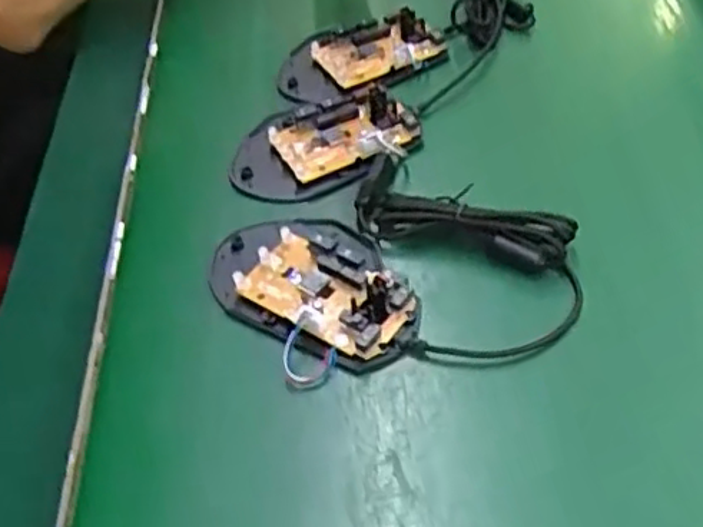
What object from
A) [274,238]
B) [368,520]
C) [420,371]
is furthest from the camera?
[274,238]

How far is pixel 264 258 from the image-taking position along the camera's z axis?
400 mm

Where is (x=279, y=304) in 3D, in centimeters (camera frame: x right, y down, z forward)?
(-3.4, 1.9, 38.3)

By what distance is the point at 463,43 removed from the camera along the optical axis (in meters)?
0.53

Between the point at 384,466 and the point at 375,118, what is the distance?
0.21m

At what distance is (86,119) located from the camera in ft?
1.90

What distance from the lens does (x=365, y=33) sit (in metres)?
0.52

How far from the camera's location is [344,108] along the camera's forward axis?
46.3 cm

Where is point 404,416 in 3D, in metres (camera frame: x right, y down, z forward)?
(0.023, 0.065, 0.348)

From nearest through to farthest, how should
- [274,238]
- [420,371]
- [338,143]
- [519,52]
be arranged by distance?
[420,371] → [274,238] → [338,143] → [519,52]

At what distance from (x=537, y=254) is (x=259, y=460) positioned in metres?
0.16

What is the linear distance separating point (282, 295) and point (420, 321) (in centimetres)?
6.7

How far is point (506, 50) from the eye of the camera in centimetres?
51.9

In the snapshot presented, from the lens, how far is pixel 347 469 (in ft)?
1.11

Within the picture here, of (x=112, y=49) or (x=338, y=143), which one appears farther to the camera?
(x=112, y=49)

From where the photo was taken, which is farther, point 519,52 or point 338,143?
point 519,52

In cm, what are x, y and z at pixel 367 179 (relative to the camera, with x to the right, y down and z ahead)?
(0.9, -4.5, 44.0)

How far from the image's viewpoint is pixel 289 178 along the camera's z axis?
17.98 inches

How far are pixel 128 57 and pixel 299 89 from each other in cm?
14.1

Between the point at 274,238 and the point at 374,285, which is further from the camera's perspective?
the point at 274,238

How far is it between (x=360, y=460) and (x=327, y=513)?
0.03 m

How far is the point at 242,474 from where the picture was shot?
0.37m

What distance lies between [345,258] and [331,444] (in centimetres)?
9.1
